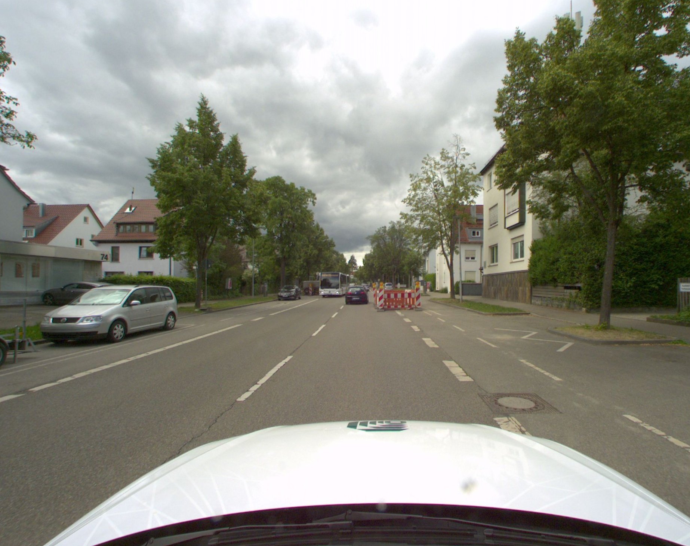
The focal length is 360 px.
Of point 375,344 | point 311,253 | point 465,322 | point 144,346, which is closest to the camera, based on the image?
point 375,344

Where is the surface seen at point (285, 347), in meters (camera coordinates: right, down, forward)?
(-1.46, 1.84, 9.13)

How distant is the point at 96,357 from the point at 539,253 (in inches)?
787

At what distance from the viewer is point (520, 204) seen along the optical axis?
22.1m

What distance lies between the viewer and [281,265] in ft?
153

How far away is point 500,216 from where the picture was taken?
87.7 feet

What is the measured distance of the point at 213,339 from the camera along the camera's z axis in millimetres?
10923

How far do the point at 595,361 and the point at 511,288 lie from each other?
61.5ft

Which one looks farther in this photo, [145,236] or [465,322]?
[145,236]

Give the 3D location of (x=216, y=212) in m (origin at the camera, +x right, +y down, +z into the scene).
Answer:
(-7.08, -3.33, 20.86)

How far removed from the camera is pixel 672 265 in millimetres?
14943

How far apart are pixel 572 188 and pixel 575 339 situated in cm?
455

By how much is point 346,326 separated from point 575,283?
11360 millimetres

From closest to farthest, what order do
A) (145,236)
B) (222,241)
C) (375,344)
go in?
(375,344), (222,241), (145,236)

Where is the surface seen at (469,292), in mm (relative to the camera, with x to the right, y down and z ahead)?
(13671, 2088, 38559)

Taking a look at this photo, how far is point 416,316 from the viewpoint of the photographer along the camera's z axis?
1674 centimetres

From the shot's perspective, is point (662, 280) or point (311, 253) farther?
point (311, 253)

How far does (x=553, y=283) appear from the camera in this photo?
1826 cm

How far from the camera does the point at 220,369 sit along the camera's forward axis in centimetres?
686

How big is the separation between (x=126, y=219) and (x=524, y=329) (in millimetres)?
47750

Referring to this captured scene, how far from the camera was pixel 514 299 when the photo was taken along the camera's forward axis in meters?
23.5

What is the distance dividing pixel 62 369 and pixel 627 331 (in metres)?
13.3

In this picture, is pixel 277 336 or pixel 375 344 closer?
pixel 375 344
